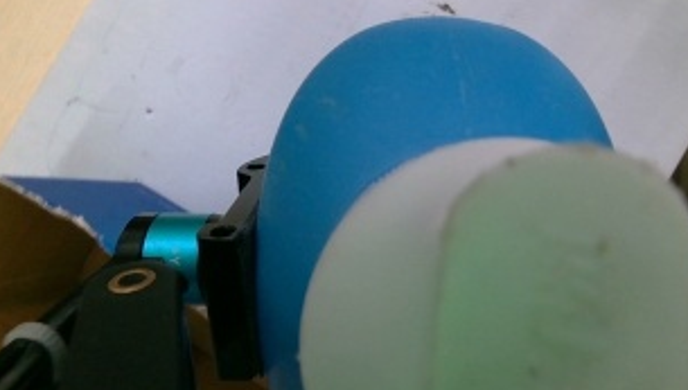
distance camera to the white cap near column 501, row 303 = 2.2 inches.
pixel column 287, row 100 depth from viewpoint = 16.2 inches.
pixel column 596, row 84 distance from viewpoint = 15.5 inches.
pixel column 425, row 75 distance from lens = 3.2 inches.
spatial distance the white cap near column 501, row 303 to pixel column 287, row 100 = 14.8 inches.
